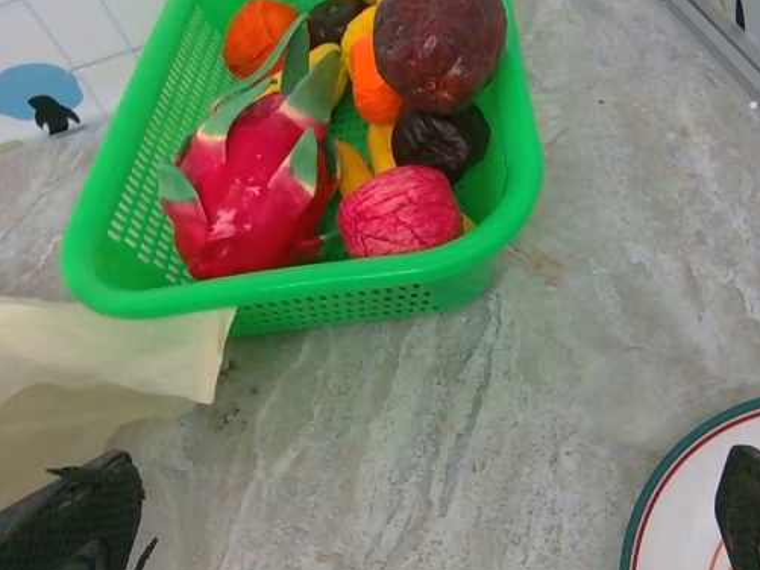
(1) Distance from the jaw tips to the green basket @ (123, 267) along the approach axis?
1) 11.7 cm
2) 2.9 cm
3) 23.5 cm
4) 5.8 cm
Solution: 3
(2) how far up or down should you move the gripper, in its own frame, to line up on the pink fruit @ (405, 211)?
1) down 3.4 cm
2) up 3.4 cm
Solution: 1
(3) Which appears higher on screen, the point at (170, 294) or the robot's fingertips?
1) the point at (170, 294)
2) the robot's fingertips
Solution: 1
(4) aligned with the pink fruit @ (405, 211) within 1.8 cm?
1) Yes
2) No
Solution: 2
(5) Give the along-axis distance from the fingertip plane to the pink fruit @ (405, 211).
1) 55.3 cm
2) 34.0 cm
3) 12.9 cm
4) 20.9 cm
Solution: 4
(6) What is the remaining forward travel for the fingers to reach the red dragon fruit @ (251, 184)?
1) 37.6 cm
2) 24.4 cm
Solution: 2
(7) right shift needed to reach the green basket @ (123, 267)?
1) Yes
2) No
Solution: 2
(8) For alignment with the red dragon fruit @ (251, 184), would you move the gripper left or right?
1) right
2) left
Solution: 2
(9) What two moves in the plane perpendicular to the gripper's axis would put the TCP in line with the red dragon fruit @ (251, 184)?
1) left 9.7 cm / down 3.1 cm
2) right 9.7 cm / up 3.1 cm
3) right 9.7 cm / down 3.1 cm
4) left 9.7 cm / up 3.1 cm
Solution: 1
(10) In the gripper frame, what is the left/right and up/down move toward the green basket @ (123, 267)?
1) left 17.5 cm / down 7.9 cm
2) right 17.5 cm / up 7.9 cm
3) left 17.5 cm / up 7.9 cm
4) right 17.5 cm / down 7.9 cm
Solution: 1
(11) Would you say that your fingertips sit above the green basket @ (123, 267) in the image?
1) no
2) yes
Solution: 1
